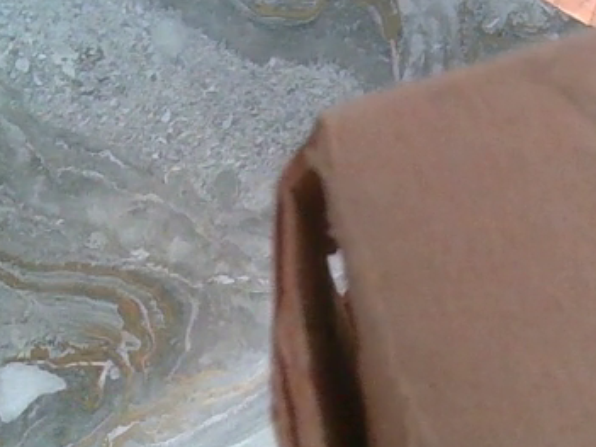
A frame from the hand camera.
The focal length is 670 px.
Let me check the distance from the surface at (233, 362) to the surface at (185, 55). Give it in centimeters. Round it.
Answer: 12
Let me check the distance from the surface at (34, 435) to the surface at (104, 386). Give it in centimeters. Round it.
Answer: 3
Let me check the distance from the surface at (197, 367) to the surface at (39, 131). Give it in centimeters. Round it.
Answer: 10
